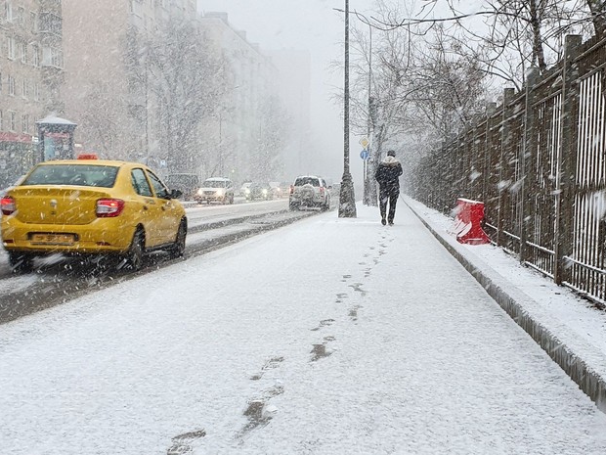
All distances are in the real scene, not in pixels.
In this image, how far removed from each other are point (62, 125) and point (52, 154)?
1.43m

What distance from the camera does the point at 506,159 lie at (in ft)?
34.4

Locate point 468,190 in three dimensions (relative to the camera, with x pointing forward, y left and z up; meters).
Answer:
(15.48, -3.52, 0.79)

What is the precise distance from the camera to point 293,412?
3.49 meters

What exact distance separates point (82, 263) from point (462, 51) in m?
10.3

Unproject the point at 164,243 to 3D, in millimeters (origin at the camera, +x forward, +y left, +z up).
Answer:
(10561, 2038, -230)

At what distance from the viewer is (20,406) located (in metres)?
3.51

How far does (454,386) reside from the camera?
4012 mm

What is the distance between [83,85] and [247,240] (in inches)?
2209

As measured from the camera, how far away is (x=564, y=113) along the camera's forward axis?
22.9ft

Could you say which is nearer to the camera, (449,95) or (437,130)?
(449,95)

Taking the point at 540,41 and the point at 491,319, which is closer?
the point at 491,319

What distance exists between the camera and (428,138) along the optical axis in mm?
41712

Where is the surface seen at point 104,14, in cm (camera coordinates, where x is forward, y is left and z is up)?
(6714, 1868, 2001)

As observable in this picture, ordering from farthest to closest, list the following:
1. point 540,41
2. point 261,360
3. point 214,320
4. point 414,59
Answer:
point 414,59 > point 540,41 > point 214,320 > point 261,360

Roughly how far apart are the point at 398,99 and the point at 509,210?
803cm

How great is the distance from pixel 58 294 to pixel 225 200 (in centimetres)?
3481

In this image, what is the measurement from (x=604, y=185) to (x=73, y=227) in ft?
19.3

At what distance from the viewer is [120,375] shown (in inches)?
162

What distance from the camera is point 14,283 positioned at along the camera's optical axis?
8048 millimetres

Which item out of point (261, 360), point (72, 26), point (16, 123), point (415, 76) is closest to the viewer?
point (261, 360)

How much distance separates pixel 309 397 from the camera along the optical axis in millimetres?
3736

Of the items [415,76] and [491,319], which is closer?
[491,319]
